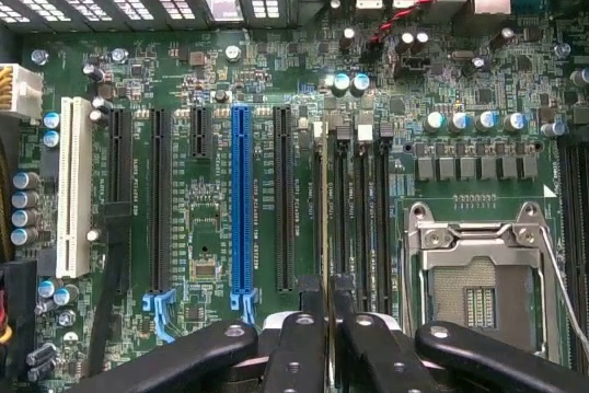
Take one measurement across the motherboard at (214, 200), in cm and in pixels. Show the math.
Physical span ~ 26.8 cm
Edges: (27, 210), (560, 182)
Span in pixels = sqrt((560 - 27)**2 + (210 - 182)**2) = 534 px
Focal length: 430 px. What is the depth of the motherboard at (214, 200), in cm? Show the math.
Distance = focal length * physical span / span in pixels = 430 * 26.8 / 534 = 21.6 cm
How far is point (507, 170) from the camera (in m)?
0.21
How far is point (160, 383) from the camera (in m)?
0.08
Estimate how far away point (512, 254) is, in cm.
20.7
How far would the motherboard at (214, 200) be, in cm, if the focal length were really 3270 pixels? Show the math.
Distance = focal length * physical span / span in pixels = 3270 * 26.8 / 534 = 164.1 cm
